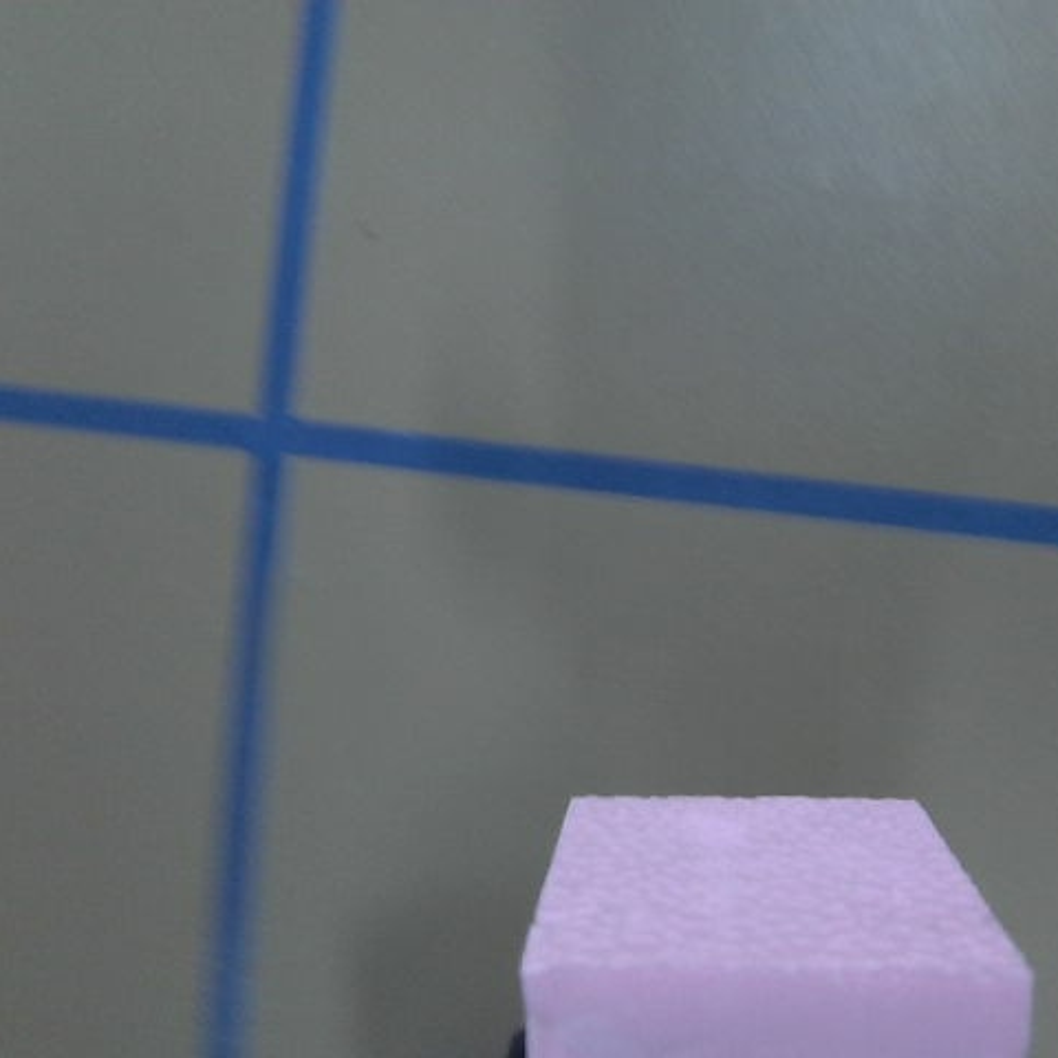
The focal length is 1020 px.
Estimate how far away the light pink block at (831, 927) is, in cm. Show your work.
Actual size ≈ 4.6 cm
Opposite edges: (532, 927), (999, 927)
Size in pixels = 999 − 532 = 467 px
Depth = focal length × actual size ÷ size in pixels = 1020 × 4.6 ÷ 467 = 10.0 cm
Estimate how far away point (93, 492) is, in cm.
27.5
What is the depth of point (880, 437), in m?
0.261
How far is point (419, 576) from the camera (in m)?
0.269
